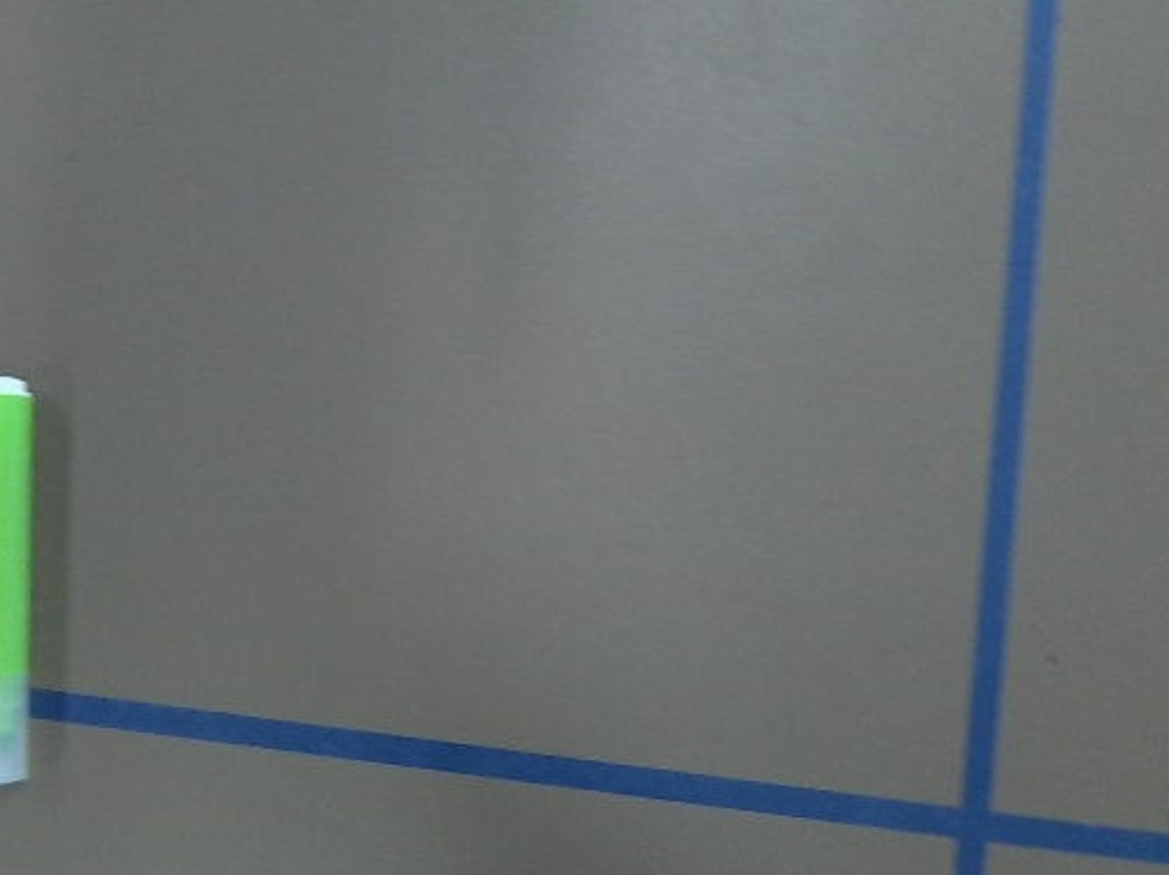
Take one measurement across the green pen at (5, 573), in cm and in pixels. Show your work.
Actual size ≈ 12.0 cm
Edges: (4, 782), (7, 377)
Size in pixels = √((7 − 4)² + (782 − 377)²) = 405 px
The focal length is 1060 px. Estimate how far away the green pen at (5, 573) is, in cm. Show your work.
Depth = focal length × actual size / size in pixels = 1060 × 12.0 / 405 = 31.4 cm
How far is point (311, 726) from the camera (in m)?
0.311
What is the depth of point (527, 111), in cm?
30.7
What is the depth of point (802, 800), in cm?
30.5
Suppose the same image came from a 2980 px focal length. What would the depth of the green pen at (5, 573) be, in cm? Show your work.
Depth = focal length × actual size / size in pixels = 2980 × 12.0 / 405 = 88.3 cm
